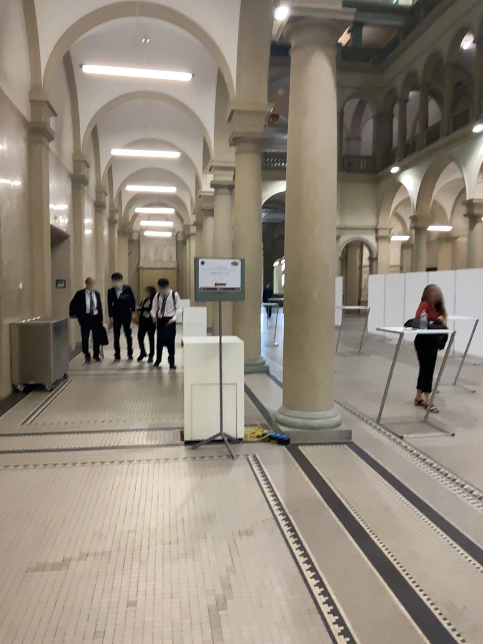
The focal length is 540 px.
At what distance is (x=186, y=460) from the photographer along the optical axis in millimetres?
4832

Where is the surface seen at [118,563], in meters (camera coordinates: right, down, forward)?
(-0.68, 1.38, 2.98)

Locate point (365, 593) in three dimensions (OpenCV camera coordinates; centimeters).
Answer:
(63, 141, 270)

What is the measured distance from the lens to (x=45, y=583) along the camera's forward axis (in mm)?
2764

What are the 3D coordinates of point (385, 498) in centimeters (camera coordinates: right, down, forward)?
(106, 134, 392)

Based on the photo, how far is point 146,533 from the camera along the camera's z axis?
3338mm

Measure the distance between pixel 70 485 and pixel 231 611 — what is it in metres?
2.04

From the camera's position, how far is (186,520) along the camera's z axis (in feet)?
11.5

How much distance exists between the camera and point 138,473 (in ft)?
14.5

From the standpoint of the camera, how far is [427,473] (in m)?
4.48

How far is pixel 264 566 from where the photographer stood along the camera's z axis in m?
2.95

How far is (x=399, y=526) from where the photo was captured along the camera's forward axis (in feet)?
11.3

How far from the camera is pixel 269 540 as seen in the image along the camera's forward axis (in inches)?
128

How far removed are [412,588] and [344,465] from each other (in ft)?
6.19
